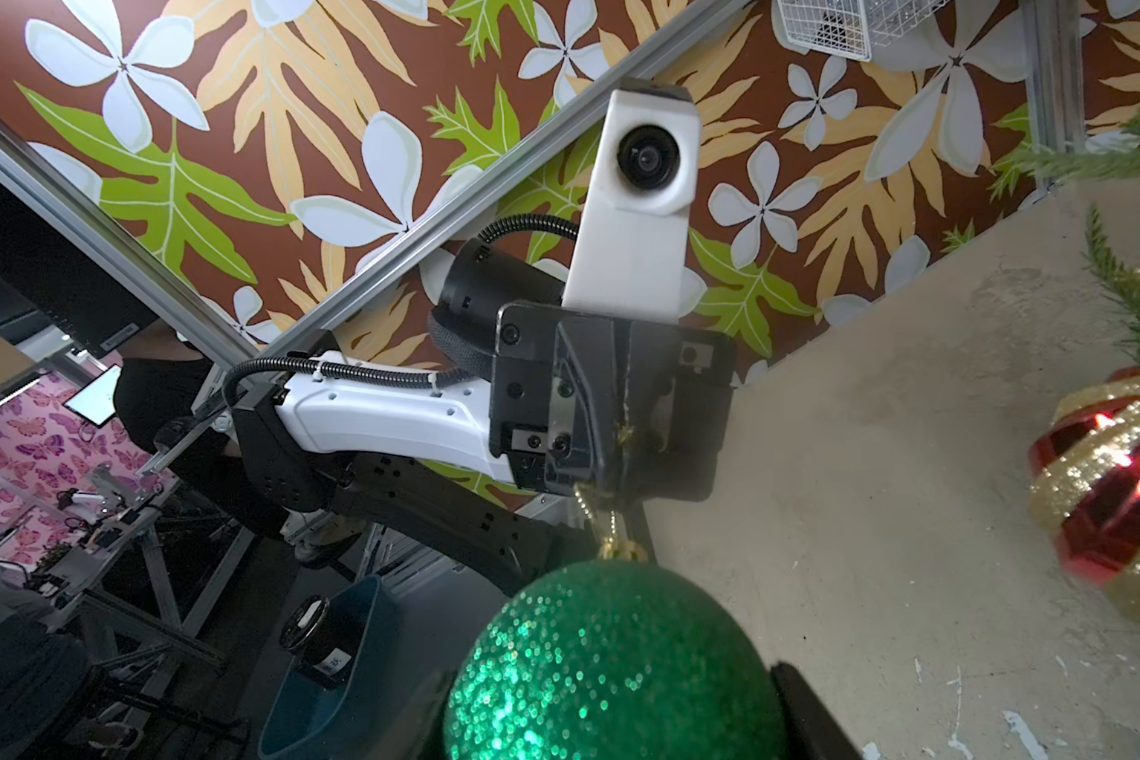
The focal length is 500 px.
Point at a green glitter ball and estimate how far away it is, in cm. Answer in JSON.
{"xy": [615, 729], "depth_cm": 6.5}
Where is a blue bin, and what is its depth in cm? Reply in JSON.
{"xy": [318, 735], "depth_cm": 65.3}
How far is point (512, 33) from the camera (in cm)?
52.7
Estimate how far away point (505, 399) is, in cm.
21.9
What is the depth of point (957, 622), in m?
0.399
